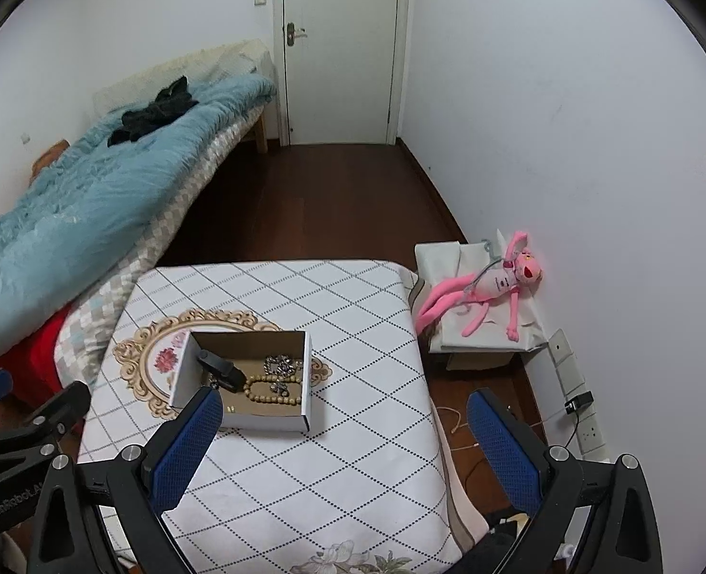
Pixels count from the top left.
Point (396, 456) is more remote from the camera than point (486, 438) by 25.0 centimeters.
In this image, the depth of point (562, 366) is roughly 63.2 centimeters.
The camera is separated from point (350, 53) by 160.9 centimeters.
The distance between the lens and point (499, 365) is 82.3 centimeters.
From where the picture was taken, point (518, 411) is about 78.5 centimeters away.
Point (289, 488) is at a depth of 30.0 centimeters.
